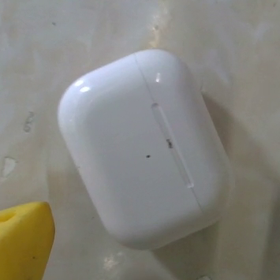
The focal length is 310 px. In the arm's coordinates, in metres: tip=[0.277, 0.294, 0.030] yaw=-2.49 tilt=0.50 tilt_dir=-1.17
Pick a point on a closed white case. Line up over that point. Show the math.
Closed white case: pixel (144, 146)
Spot straight below the gripper: (185, 218)
Error right in the picture ~ -0.012 m
Error up in the picture ~ 0.023 m
Picture right, in the arm's axes = (cos(yaw), sin(yaw)) = (cos(-2.49), sin(-2.49)) = (-0.795, -0.606)
Picture up, in the arm's axes = (-sin(yaw), cos(yaw)) = (0.606, -0.795)
Move = error right * picture right + error up * picture up = -0.012 * (-0.795, -0.606) + 0.023 * (0.606, -0.795) = (0.023, -0.011) m
Goal = tip + move = (0.277, 0.294) + (0.023, -0.011) = (0.300, 0.283) m
Length of the move = sqrt(0.023**2 + (-0.011)**2) = 0.025 m
Lined up already (within 0.02 m)? 0.025 >= 0.02, so no
